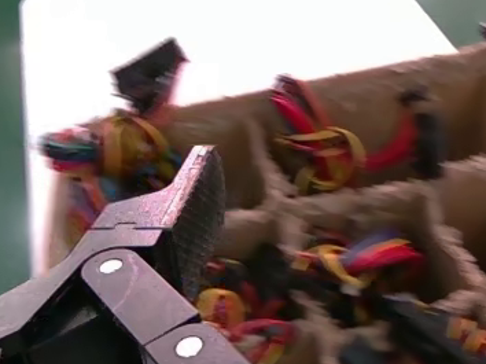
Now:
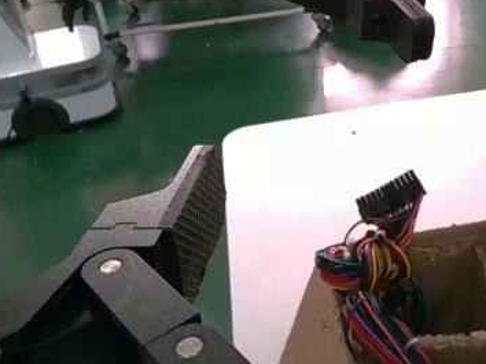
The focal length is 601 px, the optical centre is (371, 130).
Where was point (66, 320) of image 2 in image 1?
on the gripper
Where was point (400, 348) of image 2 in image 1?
hidden
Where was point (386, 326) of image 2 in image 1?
hidden
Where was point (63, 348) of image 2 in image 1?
on the gripper
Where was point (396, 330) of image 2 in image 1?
hidden
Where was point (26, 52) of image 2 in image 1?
out of view
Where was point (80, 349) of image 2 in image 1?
on the gripper
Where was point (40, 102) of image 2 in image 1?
out of view
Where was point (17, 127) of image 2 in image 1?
out of view
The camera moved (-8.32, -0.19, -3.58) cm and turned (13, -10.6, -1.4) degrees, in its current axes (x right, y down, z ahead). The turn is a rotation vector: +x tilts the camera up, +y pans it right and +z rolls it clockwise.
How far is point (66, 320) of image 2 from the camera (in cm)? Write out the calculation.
Same point in image 1: it moves with the camera, so can't triangulate
Depth by eye ≈ 9.3 cm
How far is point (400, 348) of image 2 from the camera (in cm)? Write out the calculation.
Same point in image 1: hidden, so can't triangulate
Depth by eye ≈ 34.1 cm
